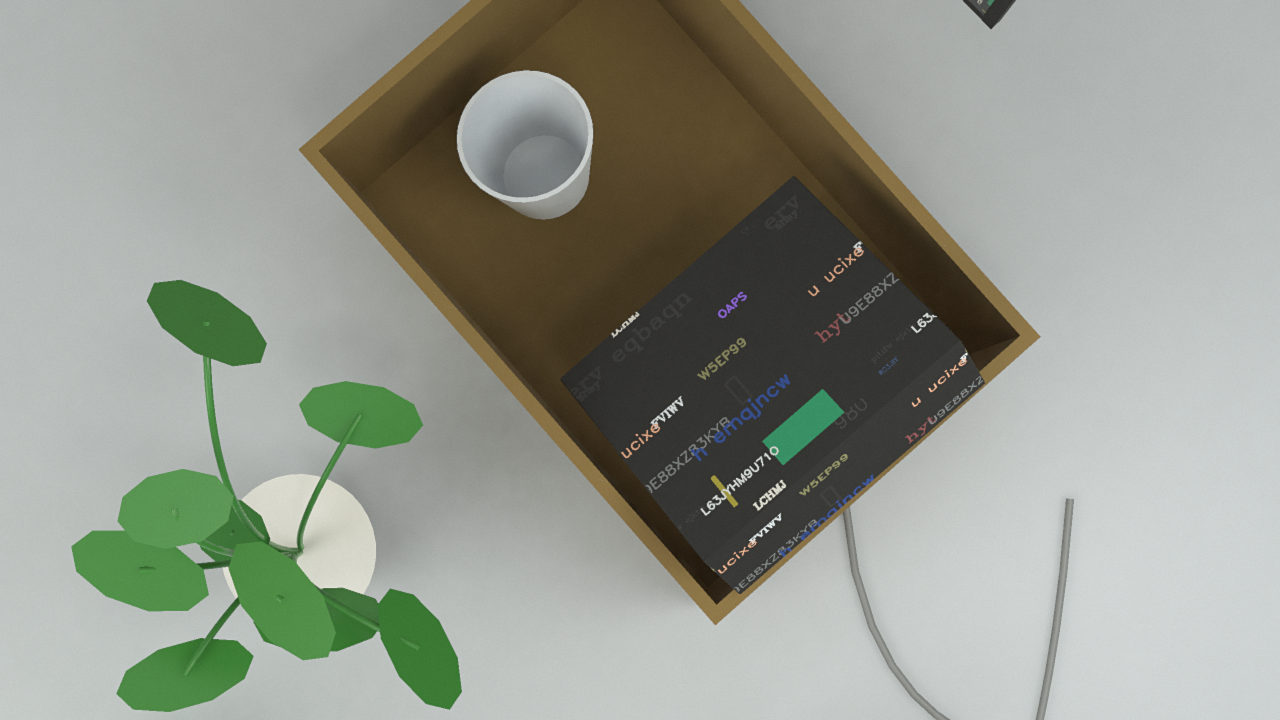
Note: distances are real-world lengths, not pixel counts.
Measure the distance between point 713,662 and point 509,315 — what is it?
276 millimetres

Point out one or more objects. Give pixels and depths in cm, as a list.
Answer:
- box (771,383): 108.7 cm

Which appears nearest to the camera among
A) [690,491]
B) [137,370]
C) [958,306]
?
[690,491]

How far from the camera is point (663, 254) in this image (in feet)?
4.202

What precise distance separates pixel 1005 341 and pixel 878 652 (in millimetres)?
249

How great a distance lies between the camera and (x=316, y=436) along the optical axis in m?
1.278

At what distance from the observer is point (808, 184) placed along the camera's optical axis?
1283 mm

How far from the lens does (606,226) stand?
128.2 centimetres

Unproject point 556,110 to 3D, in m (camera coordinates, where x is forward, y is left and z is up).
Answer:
(1.206, 0.054, 0.162)

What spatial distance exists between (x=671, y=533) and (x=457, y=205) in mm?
271

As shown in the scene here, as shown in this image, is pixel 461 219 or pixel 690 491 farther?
pixel 461 219

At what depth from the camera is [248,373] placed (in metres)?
1.281

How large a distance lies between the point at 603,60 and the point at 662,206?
11.0 cm

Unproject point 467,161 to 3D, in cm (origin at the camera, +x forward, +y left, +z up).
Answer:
(116.5, 10.8, 12.5)

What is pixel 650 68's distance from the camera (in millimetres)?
1289

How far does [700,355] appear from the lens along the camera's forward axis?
3.659 feet

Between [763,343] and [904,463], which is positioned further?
[904,463]

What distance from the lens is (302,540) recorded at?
1159 mm
